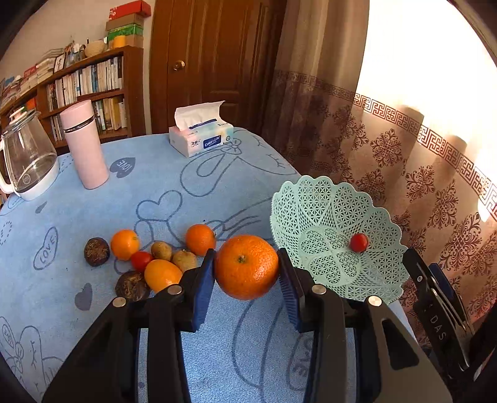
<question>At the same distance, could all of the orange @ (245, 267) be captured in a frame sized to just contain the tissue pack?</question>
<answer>yes</answer>
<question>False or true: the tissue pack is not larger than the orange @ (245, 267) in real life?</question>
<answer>false</answer>
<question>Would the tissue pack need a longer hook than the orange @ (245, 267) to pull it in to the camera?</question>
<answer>yes</answer>
